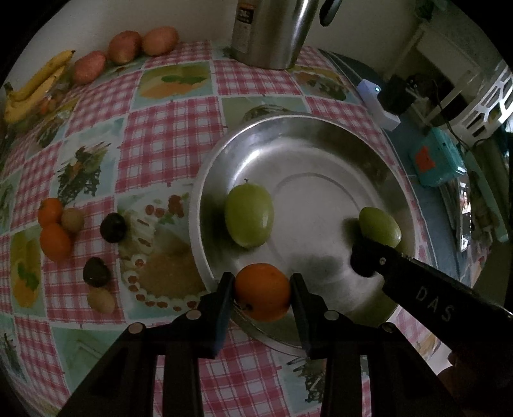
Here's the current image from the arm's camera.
Pushing the steel bowl near (x=321, y=174) to the orange near (x=262, y=288) moves it, in depth from the camera, closer
For the orange near (x=262, y=288) versus the steel bowl near (x=321, y=174) in the camera frame, the vertical direction is down.
